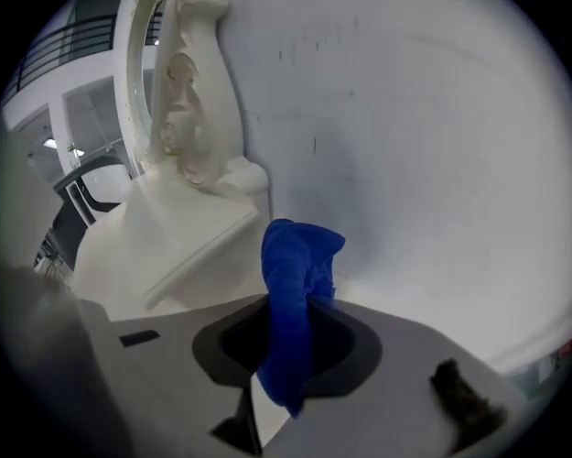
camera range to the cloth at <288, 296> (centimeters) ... 9
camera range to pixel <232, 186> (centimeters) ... 13
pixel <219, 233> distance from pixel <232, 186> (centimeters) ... 5
